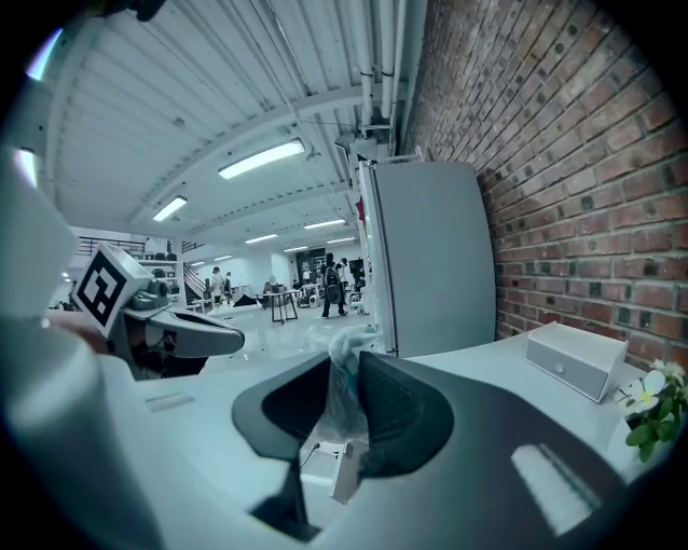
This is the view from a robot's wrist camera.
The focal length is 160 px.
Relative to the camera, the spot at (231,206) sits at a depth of 320 cm.
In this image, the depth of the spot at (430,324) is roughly 61 cm.
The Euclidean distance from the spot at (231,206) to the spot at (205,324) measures 426 cm.
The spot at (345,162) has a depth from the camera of 200 cm.
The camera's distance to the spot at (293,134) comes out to 165 cm.
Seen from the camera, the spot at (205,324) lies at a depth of 14 cm.
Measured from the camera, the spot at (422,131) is 102 cm away.
